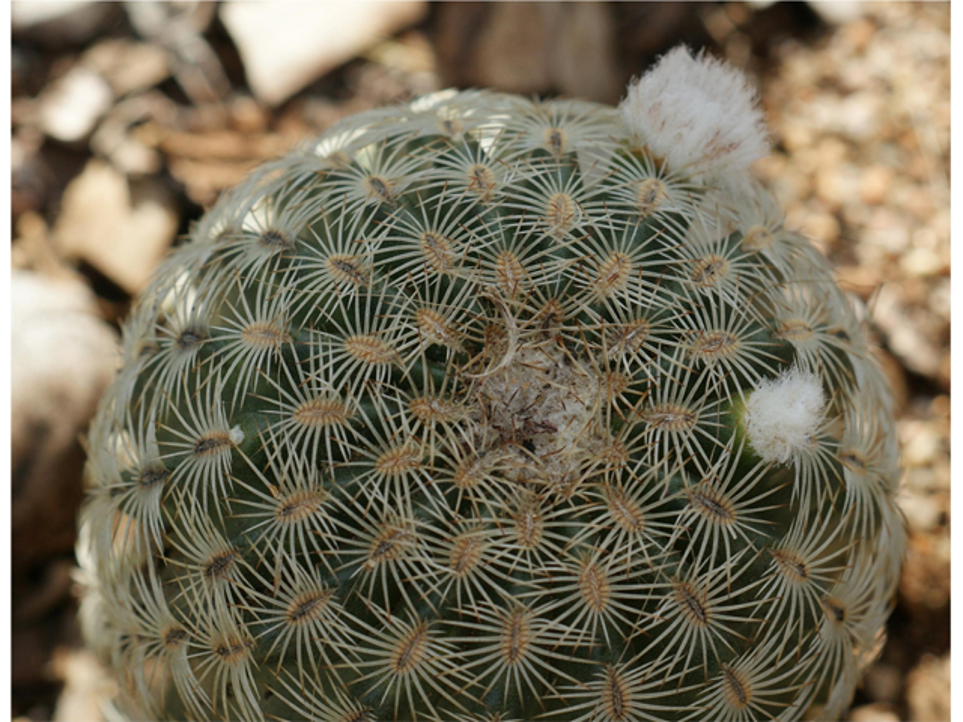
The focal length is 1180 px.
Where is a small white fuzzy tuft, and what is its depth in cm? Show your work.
Position in the image: (697, 116)
Endpoints: (641, 77), (757, 158)
Span in the image = √((757 − 641)² + (158 − 77)²) = 141 px
Actual span ≈ 1.3 cm
Depth = focal length × actual span / span in the image = 1180 × 1.3 / 141 = 10.9 cm
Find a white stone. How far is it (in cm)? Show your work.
Position in the image: (74, 106)
Endpoints: (47, 134), (101, 77)
Span in the image = √((101 − 47)² + (134 − 77)²) = 79 px
Actual span ≈ 1.0 cm
Depth = focal length × actual span / span in the image = 1180 × 1.0 / 79 = 14.9 cm
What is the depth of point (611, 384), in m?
0.095
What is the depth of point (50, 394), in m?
0.140
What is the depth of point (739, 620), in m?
0.096
